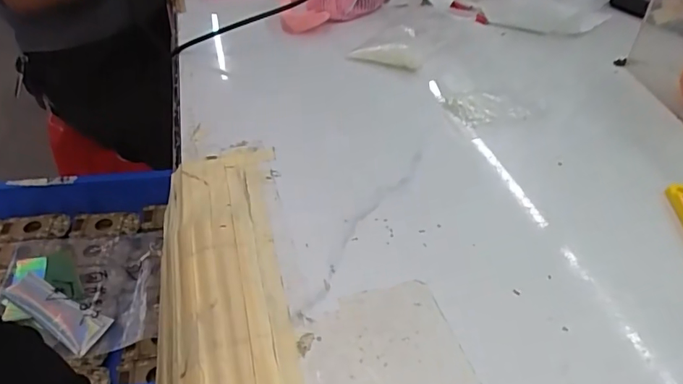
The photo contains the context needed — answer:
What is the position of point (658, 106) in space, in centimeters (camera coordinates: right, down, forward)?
(27.0, -7.2, 46.5)

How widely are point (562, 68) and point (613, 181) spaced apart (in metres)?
0.167

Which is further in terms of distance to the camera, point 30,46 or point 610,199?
point 30,46

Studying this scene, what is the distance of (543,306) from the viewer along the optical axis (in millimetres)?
297

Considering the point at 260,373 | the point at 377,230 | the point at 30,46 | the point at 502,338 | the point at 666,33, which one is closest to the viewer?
the point at 260,373

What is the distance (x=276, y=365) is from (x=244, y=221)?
114 mm

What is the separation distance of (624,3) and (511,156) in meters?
0.327

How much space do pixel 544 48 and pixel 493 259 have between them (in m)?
0.313

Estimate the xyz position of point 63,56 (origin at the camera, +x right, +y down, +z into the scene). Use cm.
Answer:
(-47.5, -23.0, 81.2)

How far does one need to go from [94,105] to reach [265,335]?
71.8cm

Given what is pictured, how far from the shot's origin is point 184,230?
1.071ft

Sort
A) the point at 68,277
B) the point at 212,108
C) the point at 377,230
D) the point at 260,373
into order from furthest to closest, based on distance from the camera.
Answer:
the point at 68,277, the point at 212,108, the point at 377,230, the point at 260,373

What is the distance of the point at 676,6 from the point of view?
473 millimetres

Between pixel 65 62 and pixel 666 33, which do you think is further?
pixel 65 62

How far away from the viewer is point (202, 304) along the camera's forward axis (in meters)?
0.281

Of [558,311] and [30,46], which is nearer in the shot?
[558,311]

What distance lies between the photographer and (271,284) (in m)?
0.299

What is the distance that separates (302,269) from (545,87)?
30.9cm

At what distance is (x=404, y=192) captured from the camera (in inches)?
14.45

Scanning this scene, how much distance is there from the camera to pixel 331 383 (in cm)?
25.5

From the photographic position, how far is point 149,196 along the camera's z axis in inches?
28.59

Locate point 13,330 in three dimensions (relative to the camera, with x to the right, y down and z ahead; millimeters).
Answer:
(-208, 88, 290)

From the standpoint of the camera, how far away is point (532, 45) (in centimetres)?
54.9
